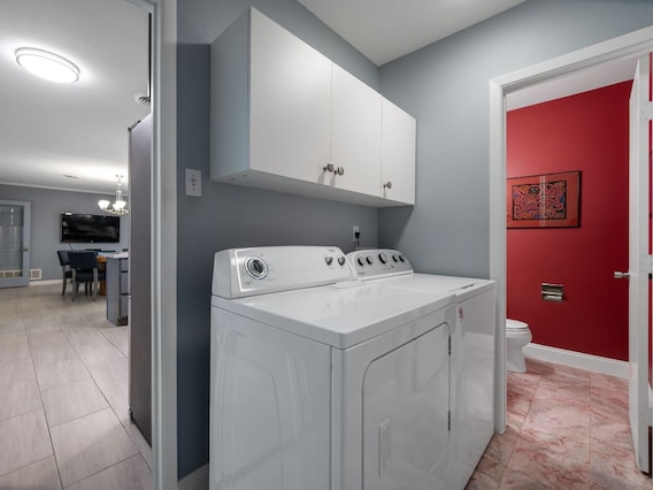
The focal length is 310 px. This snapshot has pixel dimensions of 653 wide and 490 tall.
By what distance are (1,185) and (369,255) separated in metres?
9.16

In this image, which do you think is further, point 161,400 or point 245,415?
point 161,400

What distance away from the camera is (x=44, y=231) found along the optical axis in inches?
289

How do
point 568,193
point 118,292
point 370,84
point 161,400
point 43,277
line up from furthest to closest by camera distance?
point 43,277 → point 118,292 → point 568,193 → point 370,84 → point 161,400

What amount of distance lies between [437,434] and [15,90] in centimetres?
417

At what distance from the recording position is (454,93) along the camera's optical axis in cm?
202

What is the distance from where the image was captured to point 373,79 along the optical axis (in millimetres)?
2359

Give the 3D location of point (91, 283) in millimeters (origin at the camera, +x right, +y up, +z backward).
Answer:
(-4501, -735, -5801)

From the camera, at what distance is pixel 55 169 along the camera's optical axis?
18.5ft

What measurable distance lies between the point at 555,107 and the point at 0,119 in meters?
5.75

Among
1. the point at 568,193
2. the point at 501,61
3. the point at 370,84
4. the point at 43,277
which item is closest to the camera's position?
the point at 501,61

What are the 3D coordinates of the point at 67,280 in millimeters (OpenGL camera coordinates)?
(-5615, -757, -6548)

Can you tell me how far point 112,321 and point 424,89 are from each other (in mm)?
4356

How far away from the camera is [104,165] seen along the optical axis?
5.39 m

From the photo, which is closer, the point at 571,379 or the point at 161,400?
the point at 161,400

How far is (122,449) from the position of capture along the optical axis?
62.8 inches

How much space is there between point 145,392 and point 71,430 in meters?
0.55

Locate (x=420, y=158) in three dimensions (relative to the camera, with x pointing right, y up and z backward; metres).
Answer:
(0.65, 0.60, -2.18)

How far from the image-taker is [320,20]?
1.89 metres

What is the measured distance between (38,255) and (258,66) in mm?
9086

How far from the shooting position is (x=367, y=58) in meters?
2.29

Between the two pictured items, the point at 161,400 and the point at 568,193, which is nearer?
the point at 161,400

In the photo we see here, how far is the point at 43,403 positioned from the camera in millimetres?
1986
